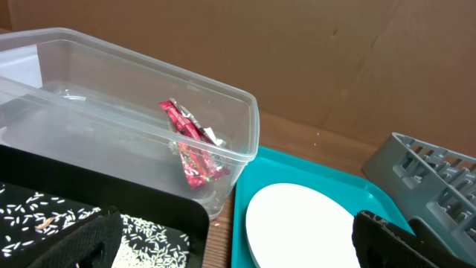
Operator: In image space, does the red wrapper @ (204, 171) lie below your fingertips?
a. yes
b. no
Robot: b. no
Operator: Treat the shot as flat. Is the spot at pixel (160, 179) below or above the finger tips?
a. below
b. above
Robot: b. above
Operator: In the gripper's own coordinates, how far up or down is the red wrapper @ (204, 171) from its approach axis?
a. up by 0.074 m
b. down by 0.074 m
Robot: b. down by 0.074 m
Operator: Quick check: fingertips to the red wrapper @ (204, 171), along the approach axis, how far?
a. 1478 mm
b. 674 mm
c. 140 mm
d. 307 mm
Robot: c. 140 mm
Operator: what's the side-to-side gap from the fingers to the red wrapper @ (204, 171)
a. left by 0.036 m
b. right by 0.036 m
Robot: a. left by 0.036 m
